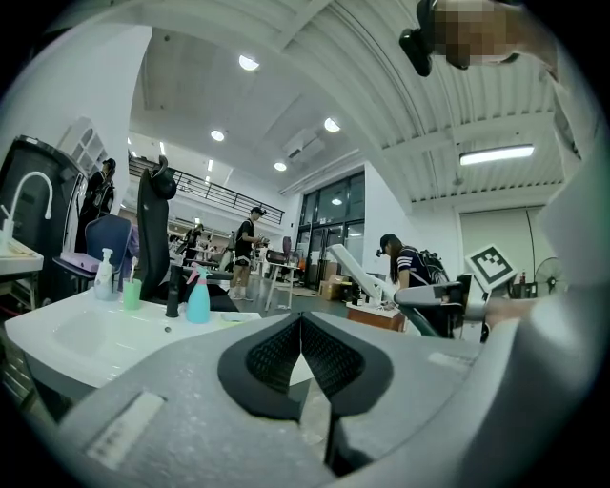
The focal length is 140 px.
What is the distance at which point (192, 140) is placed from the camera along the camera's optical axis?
4.175 metres

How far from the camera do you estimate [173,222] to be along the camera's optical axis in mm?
4175

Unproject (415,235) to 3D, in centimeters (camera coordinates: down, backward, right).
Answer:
(-14.6, -285.9, 264.9)

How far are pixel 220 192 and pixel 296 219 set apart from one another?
3.456m

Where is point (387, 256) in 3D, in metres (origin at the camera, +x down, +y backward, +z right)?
(0.364, -3.234, 2.111)

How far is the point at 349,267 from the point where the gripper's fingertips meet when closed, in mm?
174

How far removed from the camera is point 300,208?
6.608 metres

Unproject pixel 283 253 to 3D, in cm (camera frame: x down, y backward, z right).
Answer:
(17.4, -227.0, -29.0)

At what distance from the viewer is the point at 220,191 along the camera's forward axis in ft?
17.198

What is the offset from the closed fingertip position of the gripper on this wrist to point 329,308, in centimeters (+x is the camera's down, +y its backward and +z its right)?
(133.3, -271.1, 56.7)

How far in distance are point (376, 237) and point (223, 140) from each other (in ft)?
20.788

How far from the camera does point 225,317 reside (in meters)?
0.459

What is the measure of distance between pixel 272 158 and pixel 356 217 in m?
4.192

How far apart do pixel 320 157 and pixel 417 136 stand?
170.69 inches

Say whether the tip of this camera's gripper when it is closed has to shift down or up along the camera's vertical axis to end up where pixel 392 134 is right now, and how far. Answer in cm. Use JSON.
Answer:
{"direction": "up", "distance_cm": 152.4}

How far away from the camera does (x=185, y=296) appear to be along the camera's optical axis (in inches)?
17.76

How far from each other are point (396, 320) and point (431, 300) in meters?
1.113

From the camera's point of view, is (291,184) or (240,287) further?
(291,184)

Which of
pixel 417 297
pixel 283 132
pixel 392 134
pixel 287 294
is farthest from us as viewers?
pixel 283 132

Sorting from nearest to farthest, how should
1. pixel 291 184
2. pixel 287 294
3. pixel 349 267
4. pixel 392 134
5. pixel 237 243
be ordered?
pixel 349 267 → pixel 392 134 → pixel 237 243 → pixel 287 294 → pixel 291 184

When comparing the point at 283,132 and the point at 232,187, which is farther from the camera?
the point at 232,187

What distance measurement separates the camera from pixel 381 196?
3.639 meters

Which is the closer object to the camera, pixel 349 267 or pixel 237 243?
pixel 349 267

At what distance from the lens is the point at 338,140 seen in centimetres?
431.9

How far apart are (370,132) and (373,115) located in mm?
223

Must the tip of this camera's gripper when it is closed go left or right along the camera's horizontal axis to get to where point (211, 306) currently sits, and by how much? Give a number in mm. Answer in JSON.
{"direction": "left", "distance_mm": 440}

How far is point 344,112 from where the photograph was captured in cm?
119.7
